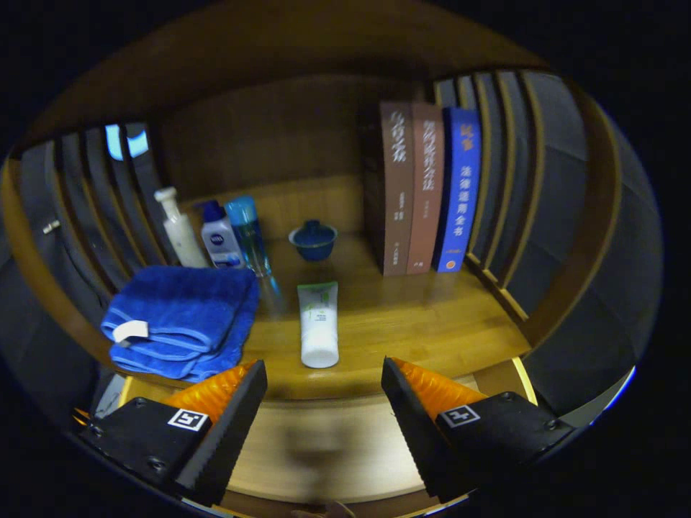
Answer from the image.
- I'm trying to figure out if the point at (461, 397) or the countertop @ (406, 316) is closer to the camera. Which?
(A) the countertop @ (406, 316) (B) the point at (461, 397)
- B
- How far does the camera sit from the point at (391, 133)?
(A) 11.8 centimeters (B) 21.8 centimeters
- B
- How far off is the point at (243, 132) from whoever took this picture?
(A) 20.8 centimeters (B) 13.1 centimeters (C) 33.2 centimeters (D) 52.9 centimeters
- C
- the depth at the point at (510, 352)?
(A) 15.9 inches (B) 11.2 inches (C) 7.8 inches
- C
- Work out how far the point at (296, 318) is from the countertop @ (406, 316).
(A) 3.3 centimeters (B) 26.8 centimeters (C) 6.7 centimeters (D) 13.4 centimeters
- D
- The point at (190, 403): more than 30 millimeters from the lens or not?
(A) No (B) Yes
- B
